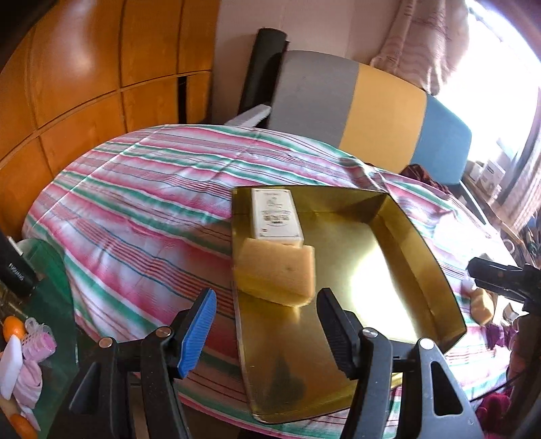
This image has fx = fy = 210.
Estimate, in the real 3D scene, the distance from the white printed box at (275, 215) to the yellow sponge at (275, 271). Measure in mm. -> 77
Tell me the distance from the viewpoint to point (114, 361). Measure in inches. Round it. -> 2
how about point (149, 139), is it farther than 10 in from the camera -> yes
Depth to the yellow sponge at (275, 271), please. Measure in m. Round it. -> 0.19
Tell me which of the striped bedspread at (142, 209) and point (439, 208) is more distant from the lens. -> point (439, 208)
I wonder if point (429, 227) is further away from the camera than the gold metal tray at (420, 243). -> yes
